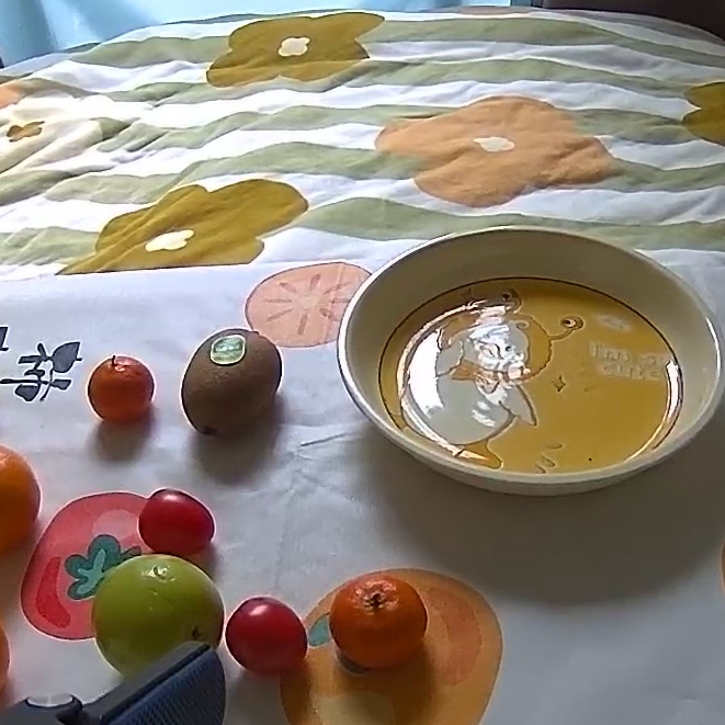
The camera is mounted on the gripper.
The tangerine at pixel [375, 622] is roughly 0.041 m across.
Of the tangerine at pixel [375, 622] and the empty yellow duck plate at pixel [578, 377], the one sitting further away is the empty yellow duck plate.
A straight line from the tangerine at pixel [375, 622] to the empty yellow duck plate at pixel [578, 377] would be 0.188 m long.
